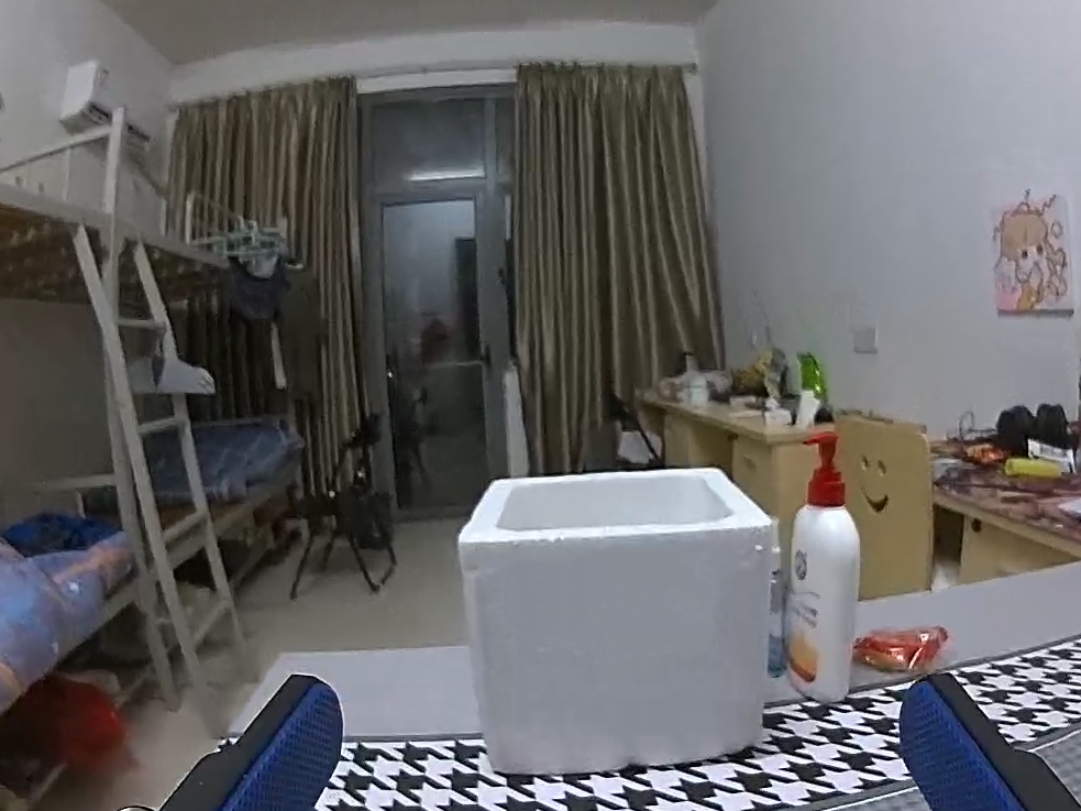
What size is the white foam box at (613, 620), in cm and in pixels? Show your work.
True span ≈ 17.4 cm
Edges: (468, 631), (768, 610)
Span in pixels = √((768 - 468)² + (631 - 610)²) = 301 px
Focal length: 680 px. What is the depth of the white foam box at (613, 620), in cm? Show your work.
Depth = focal length × true span / span in pixels = 680 × 17.4 / 301 = 39.3 cm
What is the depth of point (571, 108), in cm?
360.5
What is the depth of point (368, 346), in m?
3.777
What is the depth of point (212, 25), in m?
2.758
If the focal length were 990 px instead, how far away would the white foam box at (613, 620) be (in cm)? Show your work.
Depth = focal length × true span / span in pixels = 990 × 17.4 / 301 = 57.2 cm
